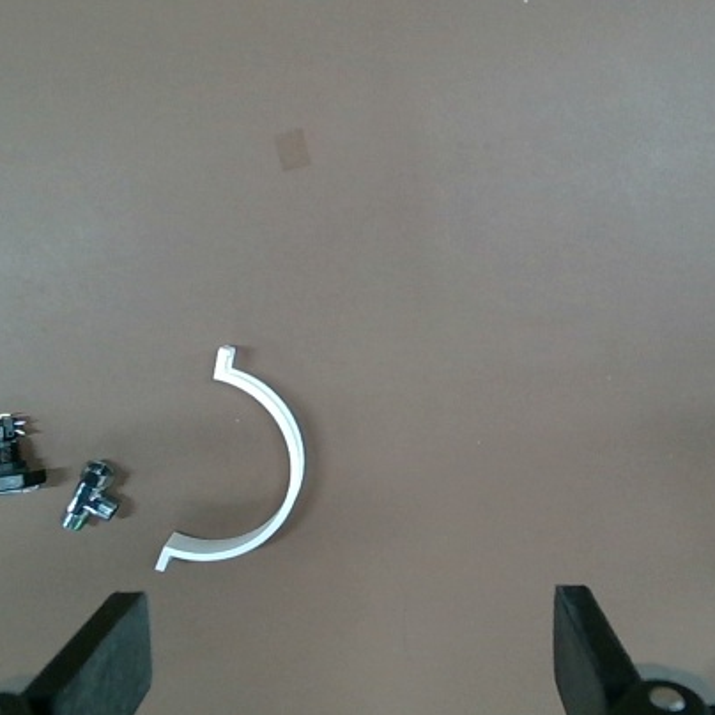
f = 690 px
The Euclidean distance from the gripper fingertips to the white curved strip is 44.4 centimeters.
